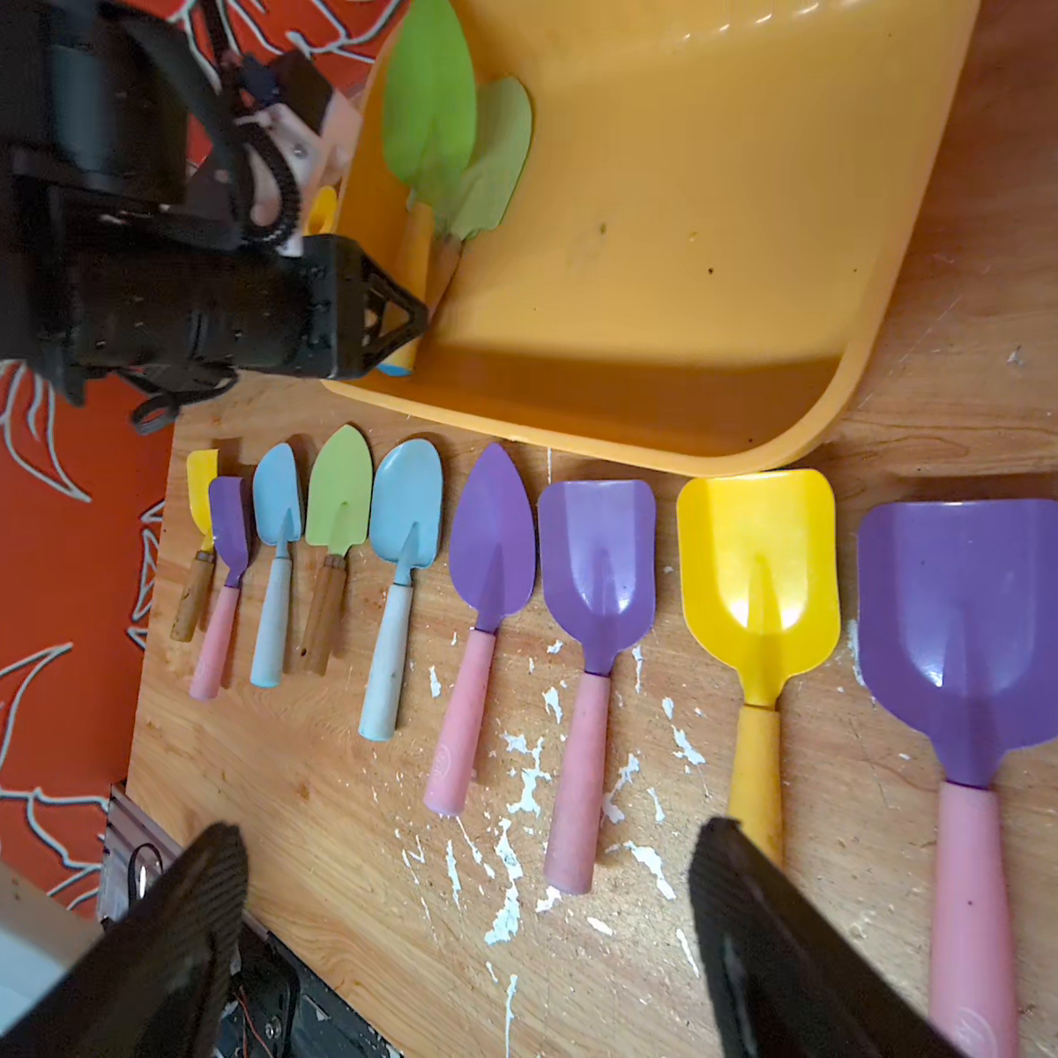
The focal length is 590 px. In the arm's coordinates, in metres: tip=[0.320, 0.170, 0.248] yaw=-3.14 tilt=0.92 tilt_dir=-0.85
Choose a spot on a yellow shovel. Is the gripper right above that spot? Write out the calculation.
Yellow shovel: at (756, 526)
Going straight down, the gripper lands at: (810, 715)
Error right in the picture ≈ -0.014 m
Error up in the picture ≈ 0.080 m
Picture right, in the arm's axes = (cos(yaw), sin(yaw)) = (cos(-3.14), sin(-3.14)) = (-1.000, -0.002)
Picture up, in the arm's axes = (-sin(yaw), cos(yaw)) = (0.002, -1.000)
Move = error right × picture right + error up × picture up = -0.014 × (-1.000, -0.002) + 0.080 × (0.002, -1.000) = (0.014, -0.080) m
Goal = tip + move = (0.320, 0.170) + (0.014, -0.080) = (0.334, 0.090) m
Distance to move = √(0.014² + (-0.080)²) = 0.081 m
Lined up (within 0.02 m)? 0.081 ≥ 0.02, so no
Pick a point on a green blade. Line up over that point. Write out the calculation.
Green blade: at (427, 97)
Going straight down, the gripper lands at: (810, 715)
Error right in the picture ≈ -0.190 m
Error up in the picture ≈ 0.369 m
Picture right, in the arm's axes = (cos(yaw), sin(yaw)) = (cos(-3.14), sin(-3.14)) = (-1.000, -0.002)
Picture up, in the arm's axes = (-sin(yaw), cos(yaw)) = (0.002, -1.000)
Move = error right × picture right + error up × picture up = -0.190 × (-1.000, -0.002) + 0.369 × (0.002, -1.000) = (0.191, -0.369) m
Goal = tip + move = (0.320, 0.170) + (0.191, -0.369) = (0.511, -0.199) m
Distance to move = √(0.191² + (-0.369)²) = 0.416 m
Lined up already (within 0.02 m)? 0.416 ≥ 0.02, so no
